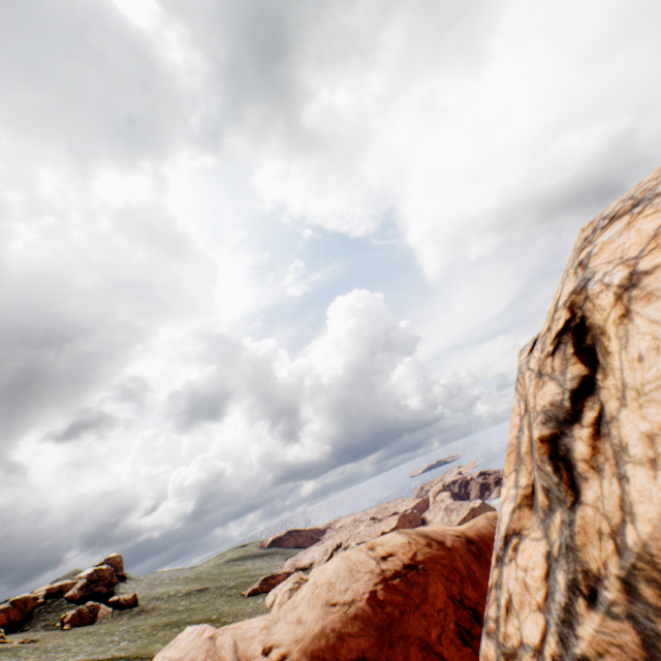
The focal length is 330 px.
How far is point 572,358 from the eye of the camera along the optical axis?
22.5 ft

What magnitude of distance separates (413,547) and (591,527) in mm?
9415

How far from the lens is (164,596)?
3022 inches

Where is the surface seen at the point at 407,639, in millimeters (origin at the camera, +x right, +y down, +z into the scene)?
(2535, 10193, 10891)

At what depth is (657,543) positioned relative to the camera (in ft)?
15.1

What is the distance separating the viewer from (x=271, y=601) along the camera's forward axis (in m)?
68.8

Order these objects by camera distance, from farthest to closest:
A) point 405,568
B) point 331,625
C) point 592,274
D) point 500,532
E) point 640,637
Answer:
point 405,568 → point 331,625 → point 500,532 → point 592,274 → point 640,637

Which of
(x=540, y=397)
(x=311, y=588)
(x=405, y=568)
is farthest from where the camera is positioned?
(x=311, y=588)

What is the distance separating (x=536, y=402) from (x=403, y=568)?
9.23 meters

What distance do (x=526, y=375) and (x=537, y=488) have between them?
2.67 metres

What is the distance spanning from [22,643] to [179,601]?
28.6 meters

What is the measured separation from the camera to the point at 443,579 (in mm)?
12023

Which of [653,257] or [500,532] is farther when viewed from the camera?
[500,532]

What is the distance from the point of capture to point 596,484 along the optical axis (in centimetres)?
586

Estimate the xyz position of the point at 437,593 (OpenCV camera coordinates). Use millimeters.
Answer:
(3795, 9332, 11734)

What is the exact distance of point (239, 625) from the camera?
14.8 metres

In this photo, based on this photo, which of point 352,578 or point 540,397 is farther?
point 352,578

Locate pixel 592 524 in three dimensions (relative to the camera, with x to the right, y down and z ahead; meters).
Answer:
(4.51, 3.33, 5.69)

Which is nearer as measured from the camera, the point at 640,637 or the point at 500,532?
the point at 640,637

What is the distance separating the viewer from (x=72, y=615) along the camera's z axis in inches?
2559

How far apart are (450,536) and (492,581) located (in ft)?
24.2

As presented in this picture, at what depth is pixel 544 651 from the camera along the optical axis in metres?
5.90

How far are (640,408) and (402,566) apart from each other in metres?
11.0
